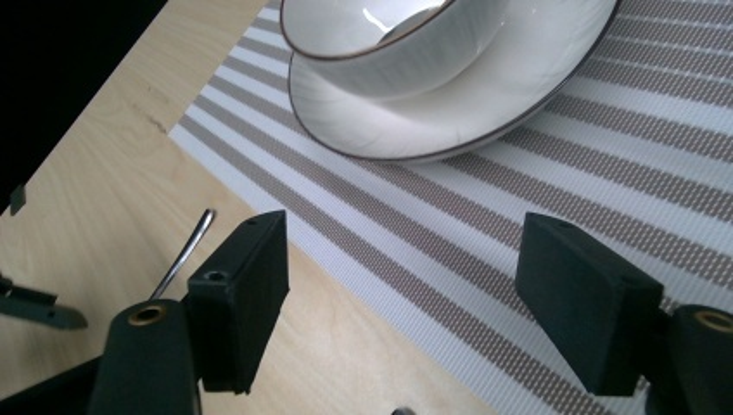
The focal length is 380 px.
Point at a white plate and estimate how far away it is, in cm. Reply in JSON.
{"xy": [426, 127], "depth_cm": 20.2}
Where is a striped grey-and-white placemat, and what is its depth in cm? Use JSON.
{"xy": [614, 163], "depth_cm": 15.9}
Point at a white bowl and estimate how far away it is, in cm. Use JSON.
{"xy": [388, 47], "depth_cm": 14.2}
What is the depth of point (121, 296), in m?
0.284
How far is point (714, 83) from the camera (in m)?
0.153
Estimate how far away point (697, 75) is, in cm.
15.7
